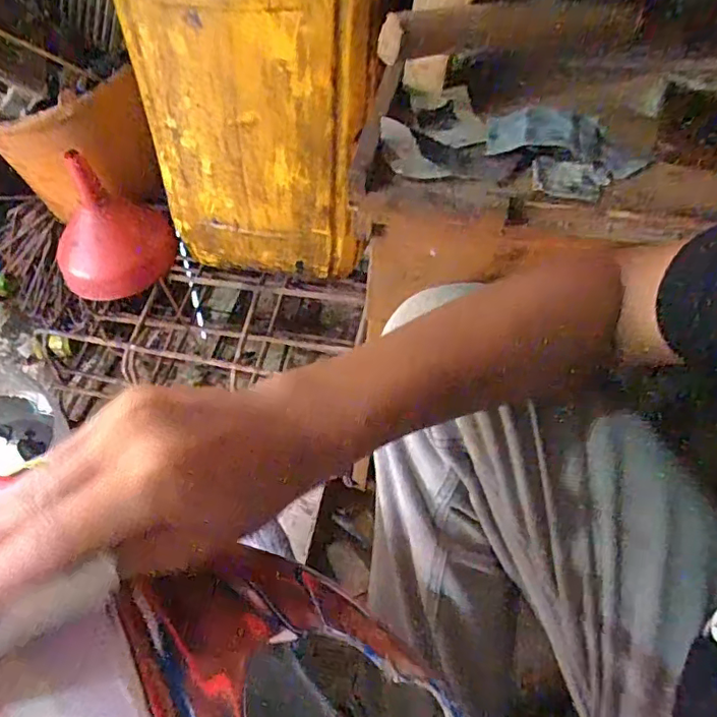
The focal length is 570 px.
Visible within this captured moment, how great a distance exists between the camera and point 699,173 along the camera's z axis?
0.41 m

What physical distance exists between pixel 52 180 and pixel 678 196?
0.66 m

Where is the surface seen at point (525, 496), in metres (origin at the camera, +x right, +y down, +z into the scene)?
(0.107, 0.097, 0.398)

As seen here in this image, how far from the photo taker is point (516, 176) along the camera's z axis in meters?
0.41

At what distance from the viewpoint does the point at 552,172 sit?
408 mm

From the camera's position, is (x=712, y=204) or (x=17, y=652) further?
(x=712, y=204)

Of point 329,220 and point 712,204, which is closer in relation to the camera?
point 712,204

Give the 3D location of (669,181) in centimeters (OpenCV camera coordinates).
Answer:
(18.6, -10.4, 41.0)

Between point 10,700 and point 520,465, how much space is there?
0.32m

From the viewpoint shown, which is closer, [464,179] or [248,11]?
[464,179]

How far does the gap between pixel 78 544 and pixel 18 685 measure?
50 millimetres

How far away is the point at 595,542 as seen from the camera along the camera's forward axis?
390 millimetres

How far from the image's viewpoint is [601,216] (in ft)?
1.32

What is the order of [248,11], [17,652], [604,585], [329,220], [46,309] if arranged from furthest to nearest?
[46,309] > [329,220] > [248,11] > [604,585] > [17,652]

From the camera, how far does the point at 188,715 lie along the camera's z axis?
17.6 centimetres

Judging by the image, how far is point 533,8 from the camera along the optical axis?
42.4cm

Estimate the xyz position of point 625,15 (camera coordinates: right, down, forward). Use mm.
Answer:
(168, -219, 446)

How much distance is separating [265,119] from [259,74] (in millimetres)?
39

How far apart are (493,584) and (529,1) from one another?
1.301ft

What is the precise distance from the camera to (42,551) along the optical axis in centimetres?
16.8

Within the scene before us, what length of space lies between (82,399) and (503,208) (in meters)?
0.65

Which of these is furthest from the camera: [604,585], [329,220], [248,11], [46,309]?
[46,309]

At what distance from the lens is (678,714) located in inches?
12.33
